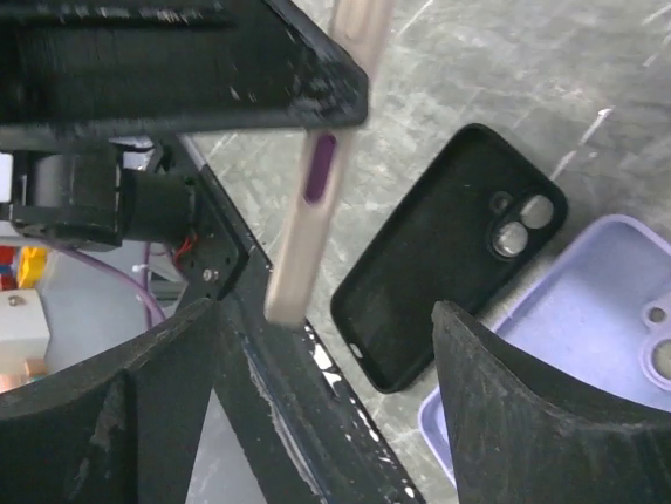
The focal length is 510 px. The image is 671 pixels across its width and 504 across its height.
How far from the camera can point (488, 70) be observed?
0.272 meters

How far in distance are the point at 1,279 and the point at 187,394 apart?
3.124 feet

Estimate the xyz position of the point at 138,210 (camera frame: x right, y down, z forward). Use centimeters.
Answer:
(-16.4, -3.5, 42.5)

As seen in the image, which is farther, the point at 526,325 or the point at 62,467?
the point at 526,325

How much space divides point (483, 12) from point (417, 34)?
44 mm

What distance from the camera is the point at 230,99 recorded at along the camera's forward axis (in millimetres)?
113

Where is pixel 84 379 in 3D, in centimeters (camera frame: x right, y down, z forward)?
(-4.3, 2.2, 8.7)

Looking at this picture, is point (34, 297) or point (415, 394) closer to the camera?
point (415, 394)

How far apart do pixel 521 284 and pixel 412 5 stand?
18.6cm

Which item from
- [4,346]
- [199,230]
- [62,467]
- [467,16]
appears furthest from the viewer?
[4,346]

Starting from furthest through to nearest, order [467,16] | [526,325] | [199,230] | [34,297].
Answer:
[34,297]
[199,230]
[467,16]
[526,325]

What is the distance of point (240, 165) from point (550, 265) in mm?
278

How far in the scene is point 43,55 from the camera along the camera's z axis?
0.105 metres

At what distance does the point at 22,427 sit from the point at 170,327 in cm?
5.7

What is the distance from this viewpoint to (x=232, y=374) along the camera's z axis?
0.408 m

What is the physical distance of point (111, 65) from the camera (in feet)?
0.354

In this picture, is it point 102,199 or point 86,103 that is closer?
point 86,103

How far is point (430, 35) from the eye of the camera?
30.1cm

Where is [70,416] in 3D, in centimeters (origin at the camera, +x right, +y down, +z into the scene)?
(-3.7, 2.3, 7.1)

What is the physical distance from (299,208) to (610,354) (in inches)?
6.40

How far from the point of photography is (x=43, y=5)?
0.102 metres

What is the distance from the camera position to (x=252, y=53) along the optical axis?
111 millimetres

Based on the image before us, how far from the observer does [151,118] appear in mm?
111
